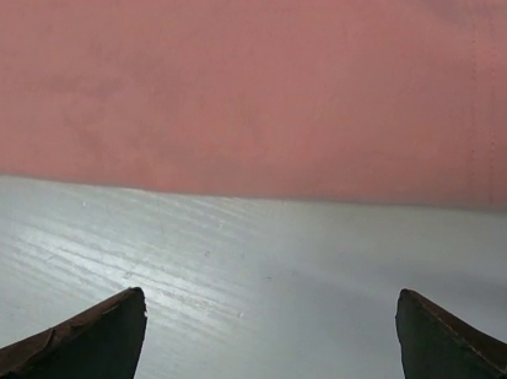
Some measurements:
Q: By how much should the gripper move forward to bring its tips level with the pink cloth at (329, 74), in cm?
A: 11.2cm
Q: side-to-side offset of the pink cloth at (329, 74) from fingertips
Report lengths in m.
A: right 0.024m
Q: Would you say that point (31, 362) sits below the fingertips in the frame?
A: yes
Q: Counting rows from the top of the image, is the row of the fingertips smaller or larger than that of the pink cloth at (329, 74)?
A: larger
